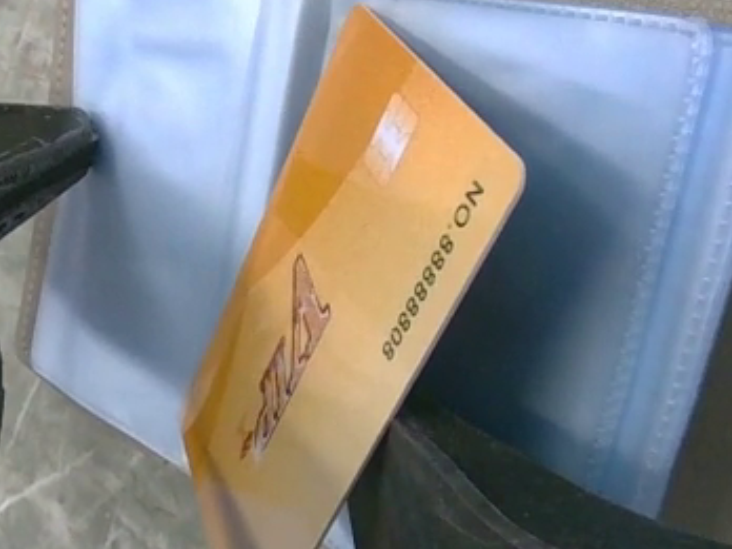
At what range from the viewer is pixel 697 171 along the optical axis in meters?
0.11

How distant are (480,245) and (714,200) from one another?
2.7cm

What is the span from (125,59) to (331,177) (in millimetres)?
63

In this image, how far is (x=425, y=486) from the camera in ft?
0.31

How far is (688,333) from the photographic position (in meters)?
0.12

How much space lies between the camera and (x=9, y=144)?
0.542ft

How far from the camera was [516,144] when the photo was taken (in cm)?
12.3

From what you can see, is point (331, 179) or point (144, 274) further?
point (144, 274)

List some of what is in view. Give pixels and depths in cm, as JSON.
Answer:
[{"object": "orange card", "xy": [356, 297], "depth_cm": 12.3}]

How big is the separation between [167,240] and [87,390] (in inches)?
1.77

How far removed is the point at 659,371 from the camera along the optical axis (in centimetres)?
11.7

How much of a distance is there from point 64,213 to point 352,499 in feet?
0.31

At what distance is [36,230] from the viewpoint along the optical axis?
0.668ft

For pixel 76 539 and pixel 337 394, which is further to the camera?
pixel 76 539

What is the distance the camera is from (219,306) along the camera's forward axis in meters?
0.16

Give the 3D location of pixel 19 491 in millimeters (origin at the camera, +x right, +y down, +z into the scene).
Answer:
(-91, 57, 229)

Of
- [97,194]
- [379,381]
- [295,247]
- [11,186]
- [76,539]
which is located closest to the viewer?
[379,381]

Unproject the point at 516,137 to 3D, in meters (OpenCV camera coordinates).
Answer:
(0.019, -0.018, 0.123)
